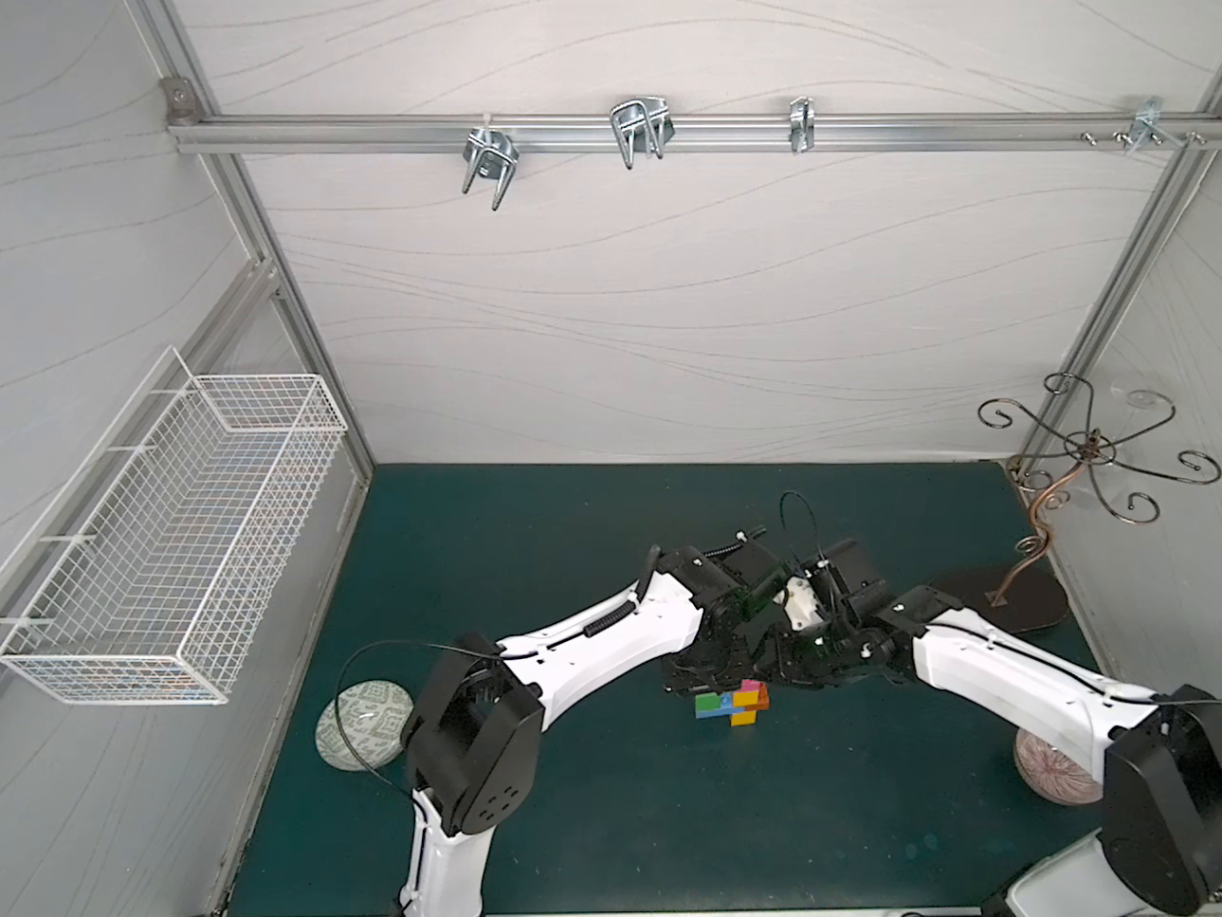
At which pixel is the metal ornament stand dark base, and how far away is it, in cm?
(1004, 595), 102.9 cm
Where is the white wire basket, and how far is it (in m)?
(154, 576), 0.695 m
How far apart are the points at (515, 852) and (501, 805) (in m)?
0.380
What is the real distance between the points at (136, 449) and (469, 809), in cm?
52.2
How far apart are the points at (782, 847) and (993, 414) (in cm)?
58.3
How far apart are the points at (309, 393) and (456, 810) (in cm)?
49.3
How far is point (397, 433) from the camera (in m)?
1.219
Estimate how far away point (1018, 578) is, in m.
0.986
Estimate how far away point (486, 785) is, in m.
0.483
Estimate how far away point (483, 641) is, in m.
0.516
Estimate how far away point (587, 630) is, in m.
0.538
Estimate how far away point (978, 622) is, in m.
0.601
